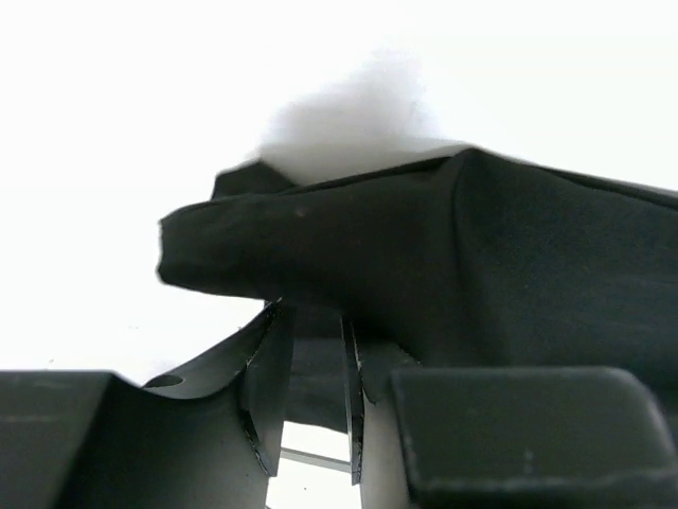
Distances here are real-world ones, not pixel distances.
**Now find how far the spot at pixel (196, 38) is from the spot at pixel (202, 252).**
61 mm

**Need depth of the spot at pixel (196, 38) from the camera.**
104 mm

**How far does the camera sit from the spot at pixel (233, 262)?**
130 mm

